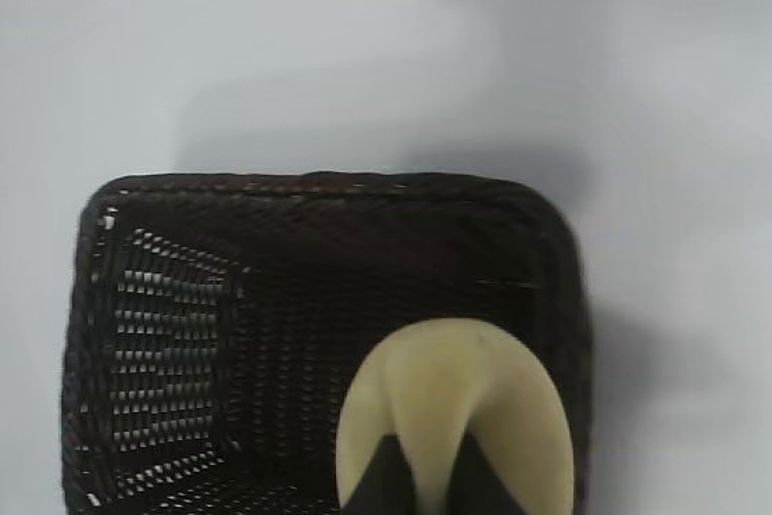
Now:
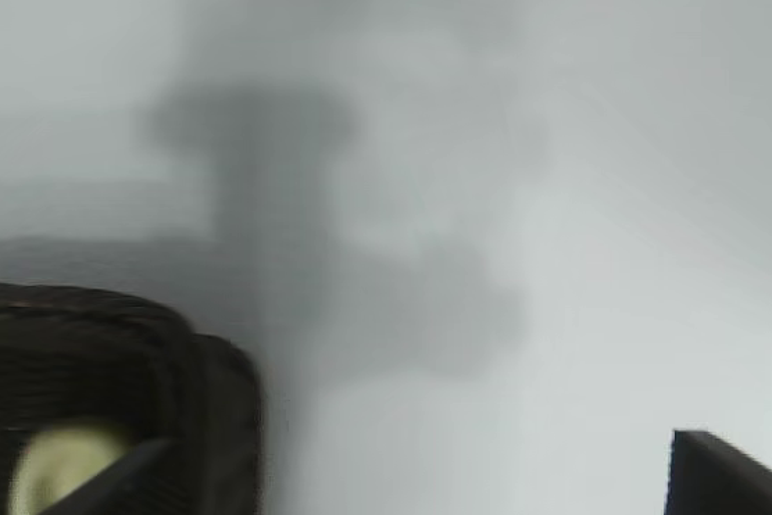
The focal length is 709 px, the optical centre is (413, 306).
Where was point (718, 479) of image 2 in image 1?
on the gripper
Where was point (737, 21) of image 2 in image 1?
out of view
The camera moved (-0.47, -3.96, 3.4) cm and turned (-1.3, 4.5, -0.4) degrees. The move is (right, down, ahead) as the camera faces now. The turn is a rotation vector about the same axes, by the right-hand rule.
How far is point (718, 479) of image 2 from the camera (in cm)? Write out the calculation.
Same point in image 1: it moves with the camera, so can't triangulate
Estimated depth ≈ 10.2 cm
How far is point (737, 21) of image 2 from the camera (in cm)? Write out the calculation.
Same point in image 1: out of view, so can't triangulate
Estimated depth ≈ 28.7 cm
